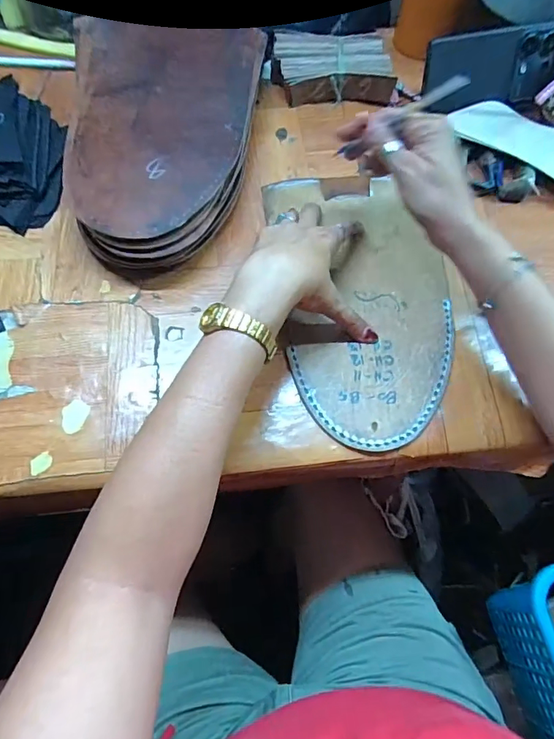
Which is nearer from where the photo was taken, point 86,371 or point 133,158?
point 86,371

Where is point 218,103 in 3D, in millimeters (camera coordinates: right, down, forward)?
(-59, -271, 469)

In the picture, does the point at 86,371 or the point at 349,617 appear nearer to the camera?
the point at 86,371

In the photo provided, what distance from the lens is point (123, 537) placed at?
0.269m

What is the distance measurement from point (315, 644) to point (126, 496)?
33.0 cm

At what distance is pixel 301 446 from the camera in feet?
1.244

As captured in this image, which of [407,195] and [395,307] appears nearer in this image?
[407,195]

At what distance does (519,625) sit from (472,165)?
509 mm

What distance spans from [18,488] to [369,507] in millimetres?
378

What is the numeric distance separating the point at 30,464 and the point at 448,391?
0.348 meters

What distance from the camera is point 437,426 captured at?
386 millimetres

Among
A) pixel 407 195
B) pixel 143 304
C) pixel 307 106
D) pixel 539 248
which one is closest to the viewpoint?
pixel 407 195

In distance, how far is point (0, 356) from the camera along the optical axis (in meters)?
0.399

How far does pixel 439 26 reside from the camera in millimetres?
578

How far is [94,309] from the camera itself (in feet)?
1.384

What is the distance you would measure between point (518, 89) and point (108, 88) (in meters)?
0.467

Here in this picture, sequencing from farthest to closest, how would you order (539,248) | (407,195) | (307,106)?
(307,106) > (539,248) > (407,195)

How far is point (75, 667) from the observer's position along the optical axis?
222mm

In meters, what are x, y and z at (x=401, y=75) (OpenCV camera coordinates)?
(0.161, -0.379, 0.595)

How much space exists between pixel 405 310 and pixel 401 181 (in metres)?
0.115

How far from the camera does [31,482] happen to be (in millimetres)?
361

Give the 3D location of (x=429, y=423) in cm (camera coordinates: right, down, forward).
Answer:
(12.7, 4.5, 38.5)

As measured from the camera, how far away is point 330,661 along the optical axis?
474 millimetres
